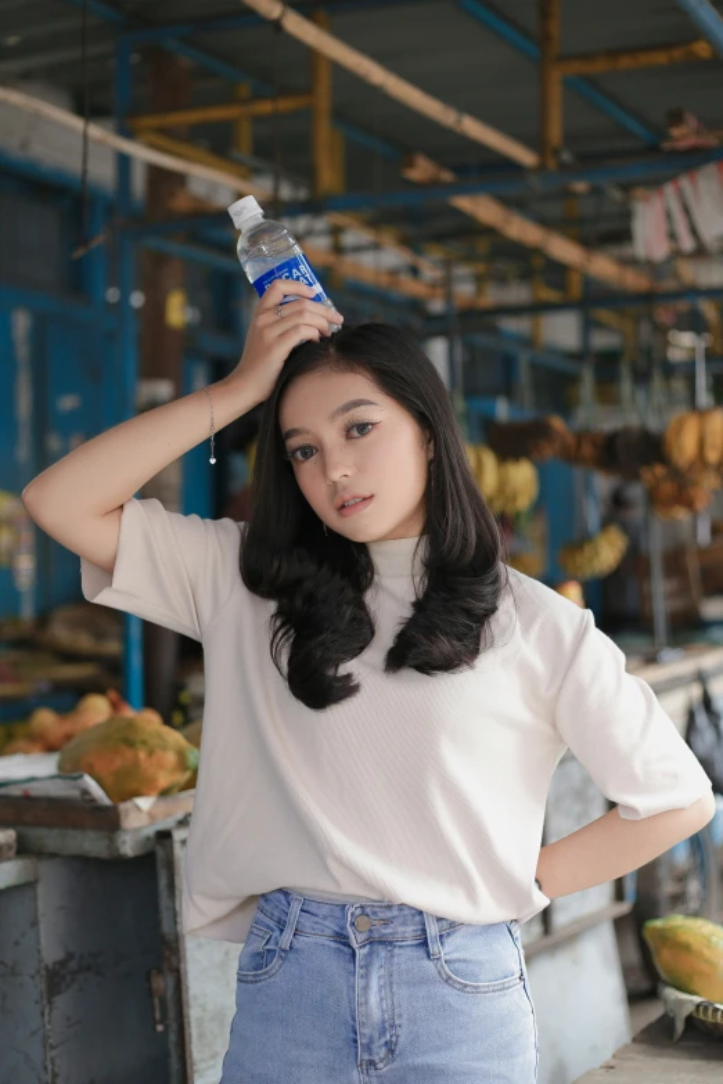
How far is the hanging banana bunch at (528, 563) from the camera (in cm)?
1023.8
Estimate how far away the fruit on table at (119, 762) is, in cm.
302.1
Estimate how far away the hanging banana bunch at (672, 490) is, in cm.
699.6
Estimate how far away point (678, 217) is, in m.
5.254
